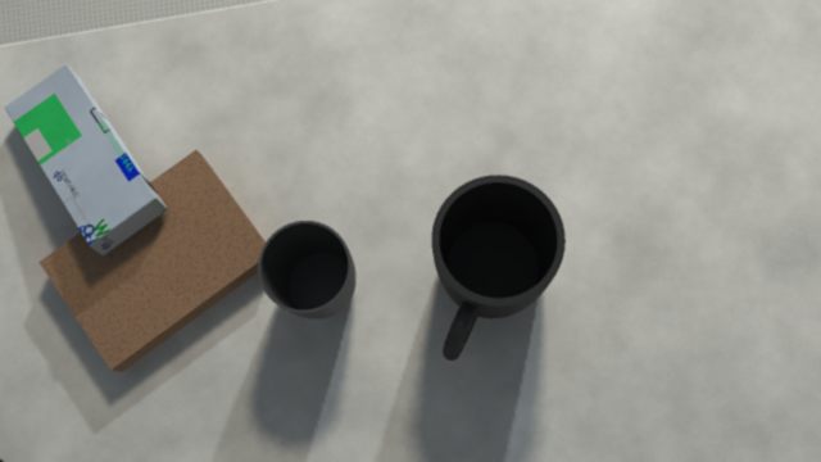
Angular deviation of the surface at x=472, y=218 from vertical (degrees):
4 deg
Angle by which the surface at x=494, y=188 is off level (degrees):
89 deg
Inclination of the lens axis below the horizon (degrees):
78 deg
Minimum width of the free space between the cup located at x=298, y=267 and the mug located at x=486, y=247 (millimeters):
46 millimetres
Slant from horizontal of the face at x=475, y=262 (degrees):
0 deg
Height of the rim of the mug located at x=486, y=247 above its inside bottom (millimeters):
87 millimetres
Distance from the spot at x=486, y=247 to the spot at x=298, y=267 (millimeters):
119 millimetres
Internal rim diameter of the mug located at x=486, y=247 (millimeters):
63 millimetres
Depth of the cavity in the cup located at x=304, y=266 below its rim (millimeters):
67 millimetres
